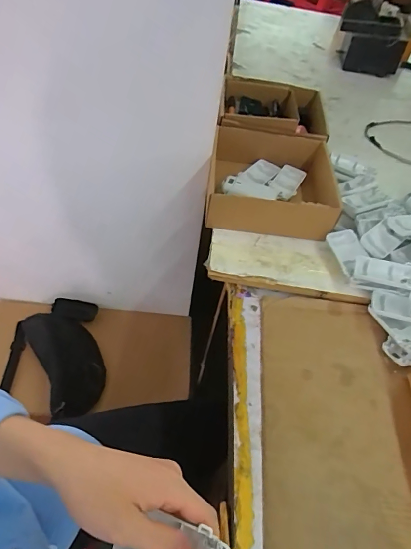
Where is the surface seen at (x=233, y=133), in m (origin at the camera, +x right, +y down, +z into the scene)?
(0.048, -0.246, 0.679)

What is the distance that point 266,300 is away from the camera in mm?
555

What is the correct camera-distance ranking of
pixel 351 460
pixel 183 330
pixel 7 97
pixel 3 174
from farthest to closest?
pixel 183 330
pixel 3 174
pixel 7 97
pixel 351 460

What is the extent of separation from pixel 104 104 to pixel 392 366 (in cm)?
54.6

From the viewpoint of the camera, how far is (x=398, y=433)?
451 millimetres

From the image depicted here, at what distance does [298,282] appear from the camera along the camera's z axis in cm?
55.9

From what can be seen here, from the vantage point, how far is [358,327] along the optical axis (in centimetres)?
53.8

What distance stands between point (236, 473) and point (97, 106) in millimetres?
533

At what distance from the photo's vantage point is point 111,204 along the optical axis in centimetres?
70.5

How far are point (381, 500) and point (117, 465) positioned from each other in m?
0.30

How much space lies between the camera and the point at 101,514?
256 millimetres

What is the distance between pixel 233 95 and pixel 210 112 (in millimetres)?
279

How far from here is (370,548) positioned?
36.3 cm

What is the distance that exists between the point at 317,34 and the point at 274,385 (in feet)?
3.28

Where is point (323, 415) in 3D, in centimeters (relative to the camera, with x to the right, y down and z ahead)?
(14.4, 17.5, 45.2)

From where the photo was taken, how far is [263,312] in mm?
546

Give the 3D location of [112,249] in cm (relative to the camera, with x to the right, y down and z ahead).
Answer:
(-19.5, -4.9, 77.9)

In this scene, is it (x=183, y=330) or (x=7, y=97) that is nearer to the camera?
(x=7, y=97)

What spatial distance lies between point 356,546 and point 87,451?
29.0 centimetres

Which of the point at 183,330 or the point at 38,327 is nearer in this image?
the point at 38,327

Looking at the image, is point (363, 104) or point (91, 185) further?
point (363, 104)

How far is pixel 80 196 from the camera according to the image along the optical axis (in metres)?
0.70

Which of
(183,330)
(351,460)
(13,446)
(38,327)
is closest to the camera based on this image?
(13,446)
